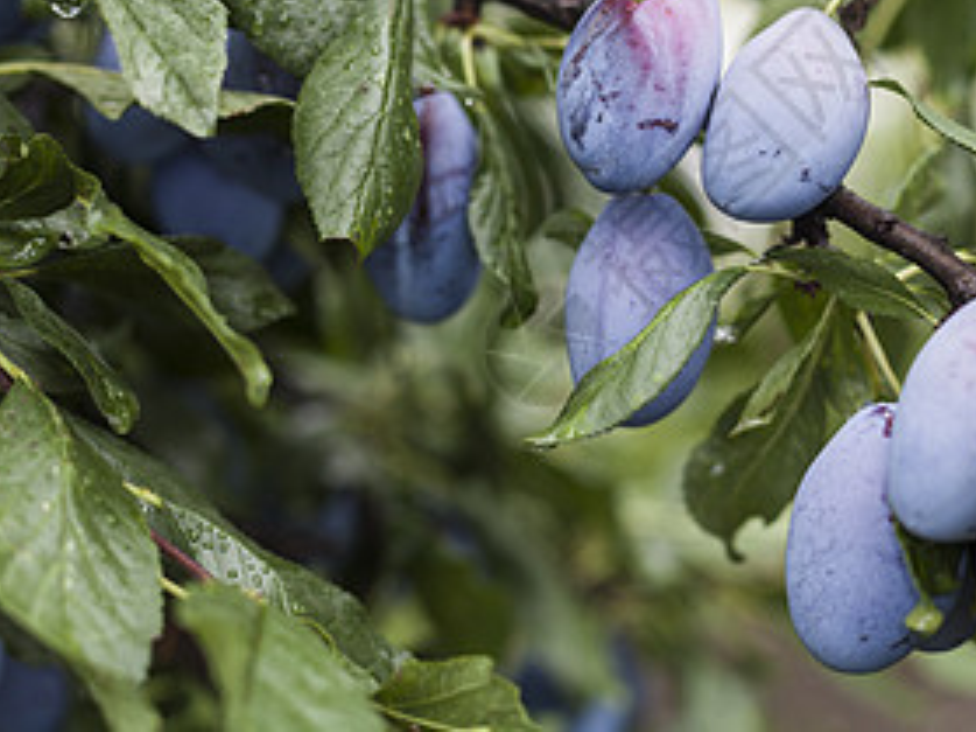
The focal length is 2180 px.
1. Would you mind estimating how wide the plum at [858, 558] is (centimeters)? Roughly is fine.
3 centimeters
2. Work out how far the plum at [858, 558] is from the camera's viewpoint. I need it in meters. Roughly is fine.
0.39 meters
